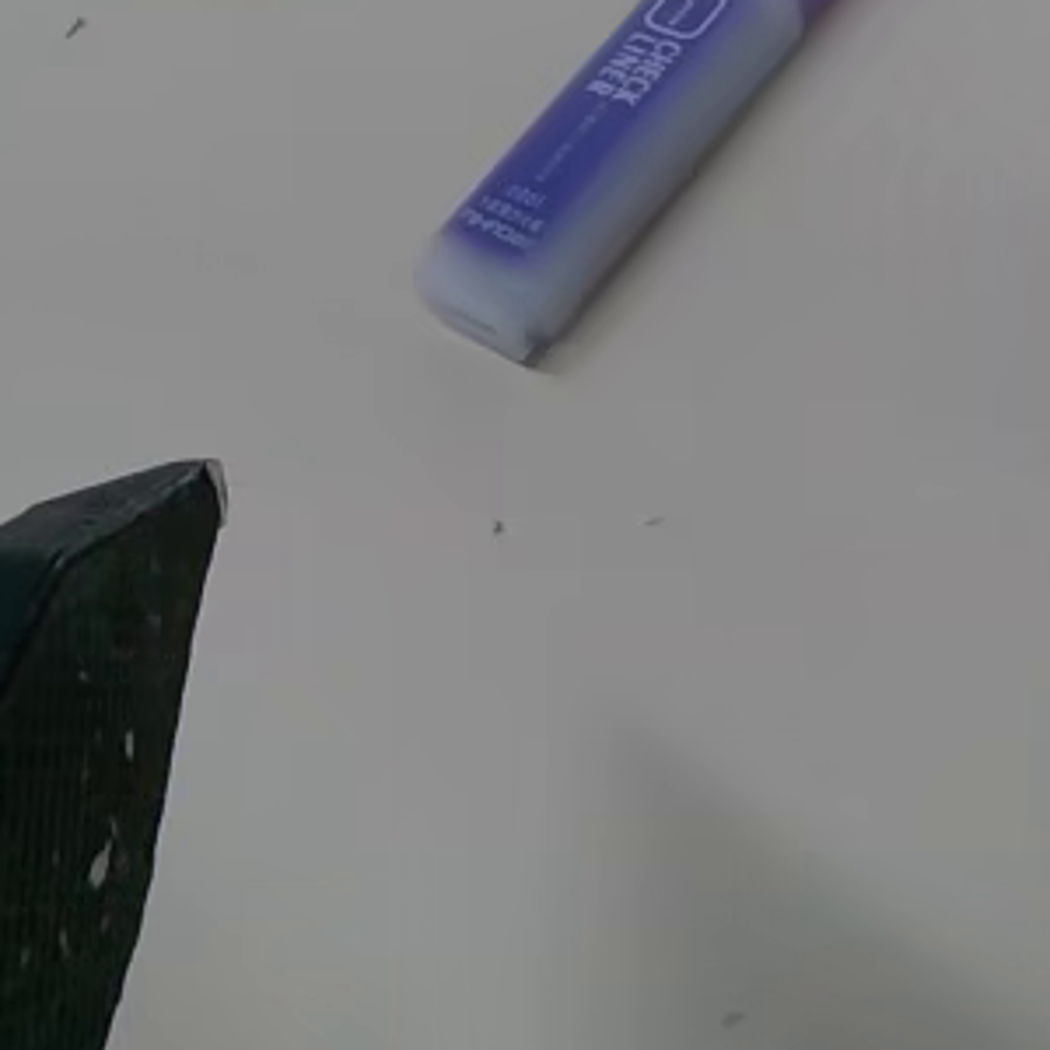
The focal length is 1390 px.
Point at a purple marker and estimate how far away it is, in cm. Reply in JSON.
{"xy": [547, 225], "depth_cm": 21.6}
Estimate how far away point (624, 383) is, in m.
0.216
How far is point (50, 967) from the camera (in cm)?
6.9
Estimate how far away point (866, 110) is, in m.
0.234
